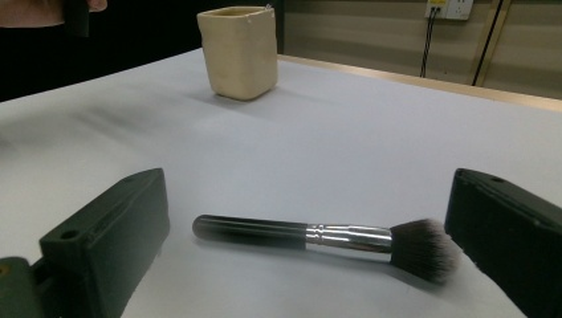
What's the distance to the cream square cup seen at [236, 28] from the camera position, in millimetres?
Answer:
339 mm
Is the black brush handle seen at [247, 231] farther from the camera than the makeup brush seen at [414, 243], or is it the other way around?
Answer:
The black brush handle
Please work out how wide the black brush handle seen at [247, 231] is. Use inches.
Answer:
0.6 in
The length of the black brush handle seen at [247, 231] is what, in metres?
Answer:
0.077 m
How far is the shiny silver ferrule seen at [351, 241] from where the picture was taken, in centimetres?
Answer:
17.4 cm
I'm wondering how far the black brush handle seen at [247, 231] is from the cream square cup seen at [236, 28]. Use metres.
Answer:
0.253 m
